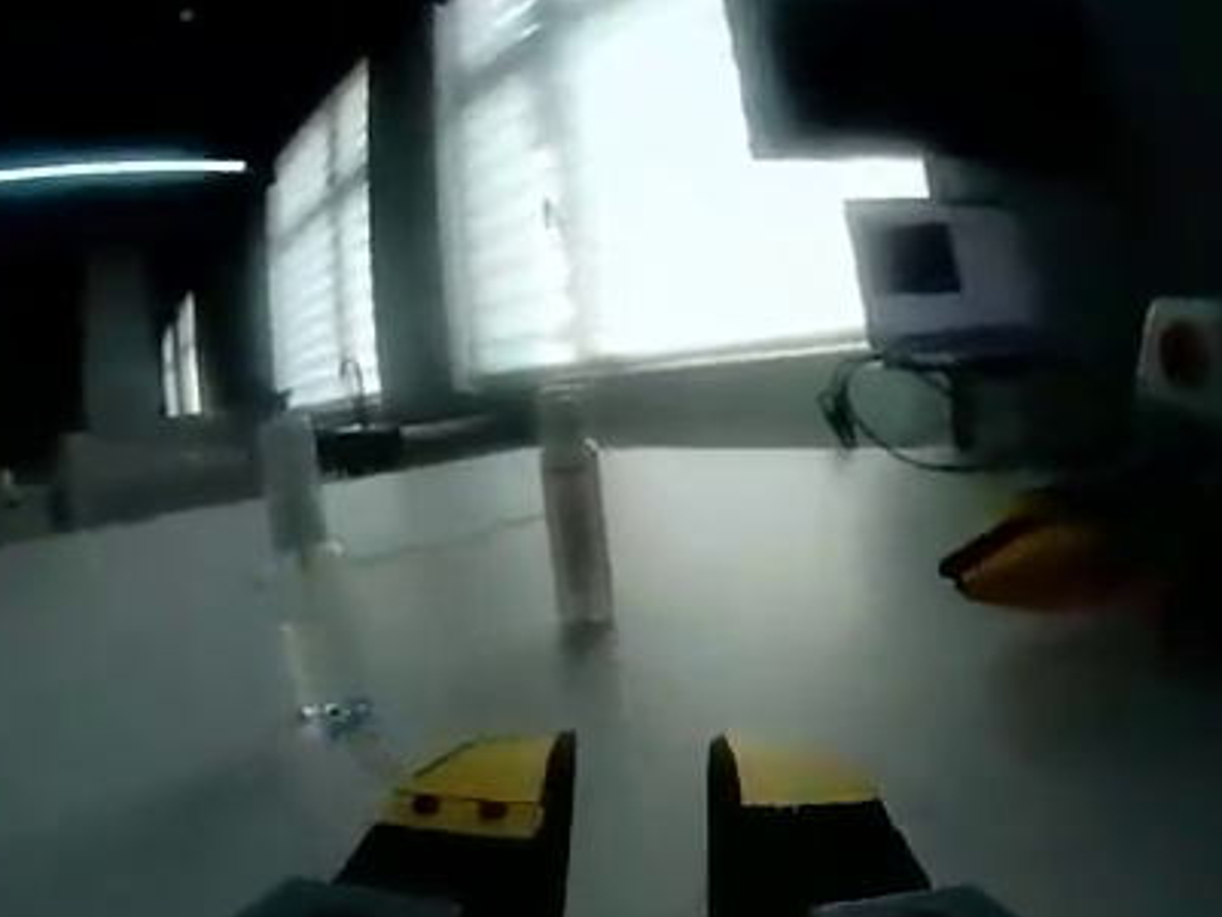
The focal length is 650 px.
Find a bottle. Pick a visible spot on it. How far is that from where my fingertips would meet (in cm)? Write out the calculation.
Where the fingertips would meet: pixel (597, 720), depth ≈ 12.4 cm
Bottle: pixel (577, 522), depth ≈ 31.7 cm
Ahead = object depth - fingertip depth = 31.7 - 12.4 = 19.3 cm
Right of the fingertips ≈ -1.4 cm
Down from the fingertips ≈ -2.4 cm
Distance = √(ahead² + right² + down²) = √(19.3² + (-1.4)² + (-2.4)²) = 19.5 cm
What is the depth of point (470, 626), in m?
0.388
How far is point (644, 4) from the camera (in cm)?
151.4
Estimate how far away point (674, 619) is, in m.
0.360
